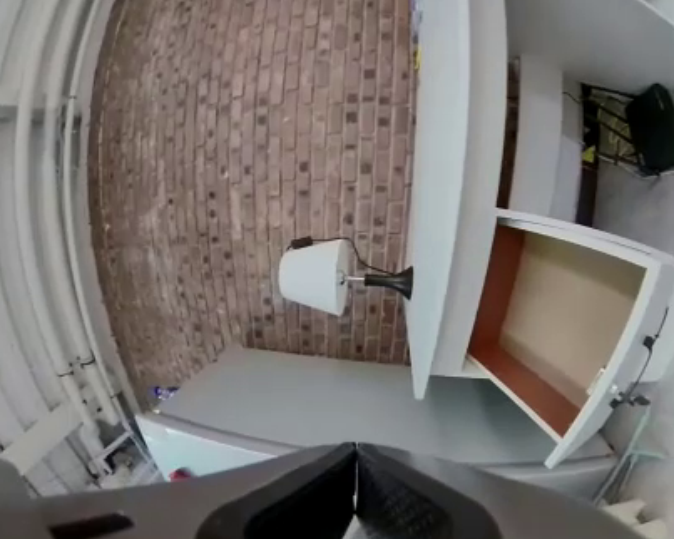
Tell me which of the spot at pixel (154, 166) and the spot at pixel (261, 432) sits nearer to the lens. Format: JSON
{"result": "spot at pixel (261, 432)"}
What's the z-distance of the spot at pixel (579, 265) from the camera? Give it in cm. Format: JSON
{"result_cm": 32.8}
How far off is the spot at pixel (363, 300) from whoever took this picture? Give it in cm. Format: JSON
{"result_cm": 103.9}
Give me the depth of the spot at pixel (556, 305). Give it in cm. Format: JSON
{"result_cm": 37.3}
Say the depth of the spot at pixel (435, 139). Give it in cm. Format: JSON
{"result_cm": 48.8}
From where this photo was taken, how far away is the spot at pixel (382, 270)? Give it in cm. Format: JSON
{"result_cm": 96.4}
I'd like to know the distance between the spot at pixel (382, 270) and the spot at pixel (579, 265). Give it in cm. Format: JSON
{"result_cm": 67.8}
how far apart the spot at pixel (435, 139) and the spot at pixel (154, 166)
Give it in cm. Format: JSON
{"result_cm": 128.5}
